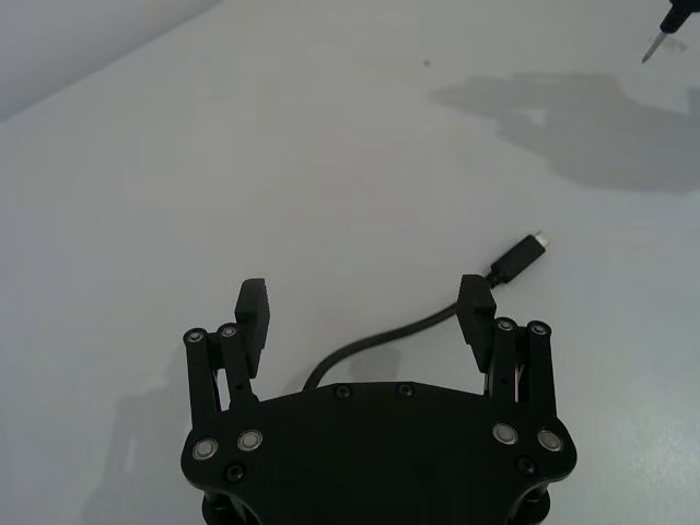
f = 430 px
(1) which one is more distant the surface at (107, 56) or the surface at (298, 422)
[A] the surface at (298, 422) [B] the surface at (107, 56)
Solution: [B] the surface at (107, 56)
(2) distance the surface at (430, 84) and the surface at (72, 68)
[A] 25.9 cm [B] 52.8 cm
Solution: [A] 25.9 cm
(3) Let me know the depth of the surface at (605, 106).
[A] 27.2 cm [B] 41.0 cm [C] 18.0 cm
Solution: [A] 27.2 cm
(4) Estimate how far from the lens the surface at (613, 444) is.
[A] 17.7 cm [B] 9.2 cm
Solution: [A] 17.7 cm
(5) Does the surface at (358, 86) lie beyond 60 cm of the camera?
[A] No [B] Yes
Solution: [A] No
